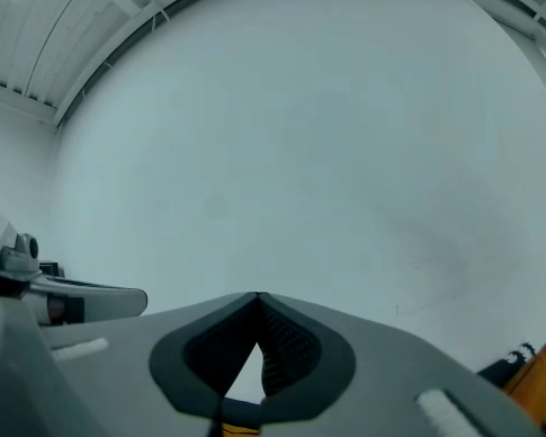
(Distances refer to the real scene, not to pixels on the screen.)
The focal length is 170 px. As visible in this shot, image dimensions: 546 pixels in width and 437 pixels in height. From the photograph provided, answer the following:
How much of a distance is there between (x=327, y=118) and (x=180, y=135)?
0.412 meters

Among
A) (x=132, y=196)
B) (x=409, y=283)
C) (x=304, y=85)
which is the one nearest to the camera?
(x=409, y=283)

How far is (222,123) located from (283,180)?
238 mm

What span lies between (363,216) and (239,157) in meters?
0.303

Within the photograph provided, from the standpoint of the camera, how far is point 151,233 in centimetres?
44.1

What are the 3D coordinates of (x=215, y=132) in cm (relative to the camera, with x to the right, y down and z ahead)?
(-15.1, -23.0, 40.6)

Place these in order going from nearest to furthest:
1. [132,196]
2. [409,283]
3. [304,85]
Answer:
[409,283], [304,85], [132,196]

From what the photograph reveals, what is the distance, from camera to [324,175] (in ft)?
1.108

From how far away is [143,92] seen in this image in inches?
20.56

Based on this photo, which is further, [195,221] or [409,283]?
[195,221]

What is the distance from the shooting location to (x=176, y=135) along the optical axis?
1.449ft

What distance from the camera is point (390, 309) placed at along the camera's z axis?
0.290 metres

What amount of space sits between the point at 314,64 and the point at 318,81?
68mm

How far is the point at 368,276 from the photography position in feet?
1.005

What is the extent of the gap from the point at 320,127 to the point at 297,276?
0.324 m

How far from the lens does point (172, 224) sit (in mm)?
421

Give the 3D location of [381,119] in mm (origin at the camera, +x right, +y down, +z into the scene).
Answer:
(244, -217, 314)

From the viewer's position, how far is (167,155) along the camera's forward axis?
1.456ft

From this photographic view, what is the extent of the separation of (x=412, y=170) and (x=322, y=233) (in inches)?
9.28

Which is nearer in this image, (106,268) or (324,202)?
(324,202)

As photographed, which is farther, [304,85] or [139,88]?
[139,88]

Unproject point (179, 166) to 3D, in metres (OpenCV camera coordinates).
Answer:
(-0.264, -0.149, 0.428)

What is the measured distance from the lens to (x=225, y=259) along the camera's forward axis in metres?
0.377
